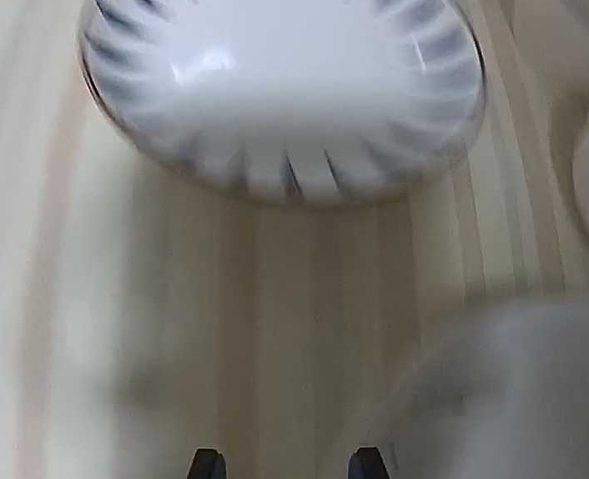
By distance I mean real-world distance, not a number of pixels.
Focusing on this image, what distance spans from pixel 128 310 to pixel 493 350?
133 mm

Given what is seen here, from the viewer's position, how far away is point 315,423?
0.586 feet

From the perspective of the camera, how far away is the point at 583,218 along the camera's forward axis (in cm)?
22.5

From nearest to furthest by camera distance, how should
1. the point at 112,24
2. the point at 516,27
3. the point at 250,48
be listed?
the point at 112,24 → the point at 250,48 → the point at 516,27

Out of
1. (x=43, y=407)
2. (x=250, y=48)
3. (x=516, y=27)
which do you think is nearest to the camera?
(x=43, y=407)

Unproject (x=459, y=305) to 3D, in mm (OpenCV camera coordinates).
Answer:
(69, 26, 205)

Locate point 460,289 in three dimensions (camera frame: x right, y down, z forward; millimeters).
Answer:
(70, 19, 207)

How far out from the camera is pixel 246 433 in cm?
17.3

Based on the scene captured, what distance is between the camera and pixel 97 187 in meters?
0.20

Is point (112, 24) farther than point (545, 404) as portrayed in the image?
Yes

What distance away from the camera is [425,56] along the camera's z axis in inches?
9.59

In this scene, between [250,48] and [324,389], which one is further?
[250,48]

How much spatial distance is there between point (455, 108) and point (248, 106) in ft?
0.30

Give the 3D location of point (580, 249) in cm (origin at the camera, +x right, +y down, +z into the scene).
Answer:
(14.2, 0.0, 22.7)

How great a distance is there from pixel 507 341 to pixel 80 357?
0.511 feet

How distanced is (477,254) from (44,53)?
0.22m

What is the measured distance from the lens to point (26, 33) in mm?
218

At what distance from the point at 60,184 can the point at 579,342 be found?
0.713 ft

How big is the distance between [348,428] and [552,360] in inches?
3.32

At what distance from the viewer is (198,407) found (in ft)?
0.57

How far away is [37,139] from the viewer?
0.654 feet

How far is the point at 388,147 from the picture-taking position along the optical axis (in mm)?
224
